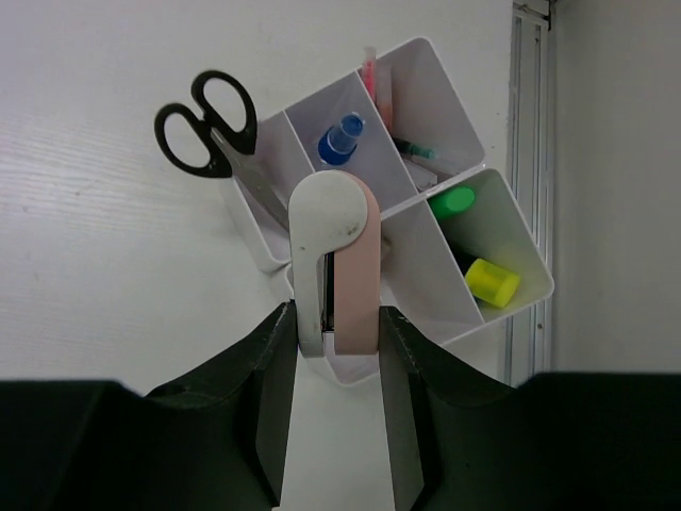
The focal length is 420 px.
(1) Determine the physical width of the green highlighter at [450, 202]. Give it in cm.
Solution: 1.7 cm
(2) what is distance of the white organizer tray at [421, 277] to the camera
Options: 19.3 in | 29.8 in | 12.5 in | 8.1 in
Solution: 12.5 in
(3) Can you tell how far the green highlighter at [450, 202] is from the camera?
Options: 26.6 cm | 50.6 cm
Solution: 26.6 cm
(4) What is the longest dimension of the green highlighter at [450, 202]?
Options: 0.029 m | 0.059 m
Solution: 0.029 m
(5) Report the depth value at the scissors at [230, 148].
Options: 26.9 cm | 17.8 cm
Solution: 26.9 cm
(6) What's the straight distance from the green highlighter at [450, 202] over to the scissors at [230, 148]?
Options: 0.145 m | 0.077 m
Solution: 0.145 m
